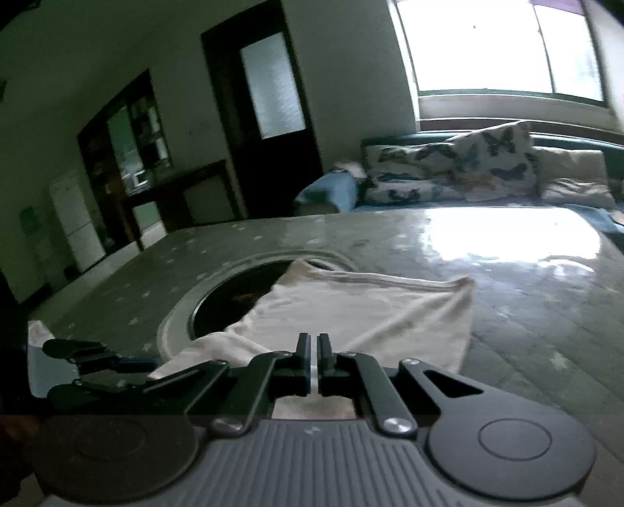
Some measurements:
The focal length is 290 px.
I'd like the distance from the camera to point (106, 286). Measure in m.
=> ~0.623 m
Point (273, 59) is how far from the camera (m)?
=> ~2.032 m
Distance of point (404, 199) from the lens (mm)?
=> ~1550 mm
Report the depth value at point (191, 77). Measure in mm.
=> ~2001 mm
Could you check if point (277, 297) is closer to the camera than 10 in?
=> no
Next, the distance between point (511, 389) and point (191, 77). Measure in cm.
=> ~286.3 cm
